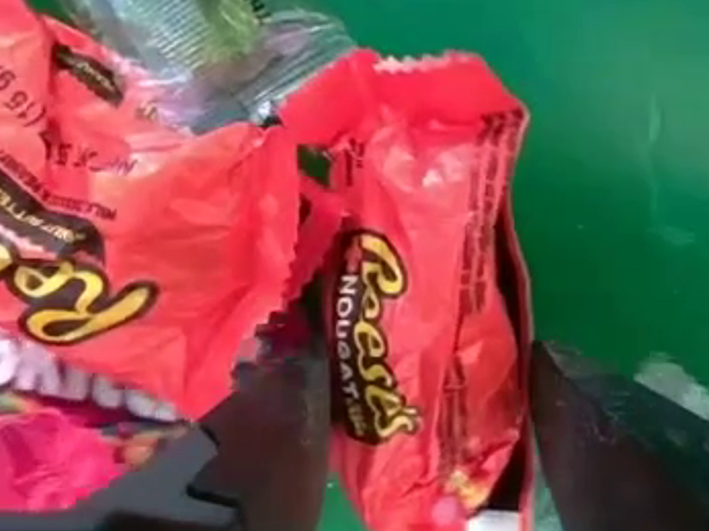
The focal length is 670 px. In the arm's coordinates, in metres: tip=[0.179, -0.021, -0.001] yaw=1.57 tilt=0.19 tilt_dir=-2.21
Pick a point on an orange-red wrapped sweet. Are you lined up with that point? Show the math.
Orange-red wrapped sweet: pixel (419, 359)
Where the gripper would land: (448, 379)
Gap right in the image ≈ -0.003 m
Gap up in the image ≈ 0.010 m
Image right, in the arm's axes = (cos(yaw), sin(yaw)) = (cos(1.57), sin(1.57)) = (0.001, 1.000)
Image up, in the arm's axes = (-sin(yaw), cos(yaw)) = (-1.000, 0.001)
Move = gap right × image right + gap up × image up = -0.003 × (0.001, 1.000) + 0.010 × (-1.000, 0.001) = (-0.010, -0.003) m
Goal = tip + move = (0.179, -0.021) + (-0.010, -0.003) = (0.169, -0.024) m
Length of the move = √((-0.010)² + (-0.003)²) = 0.010 m
Lined up (within 0.02 m)? 0.010 < 0.02, so yes
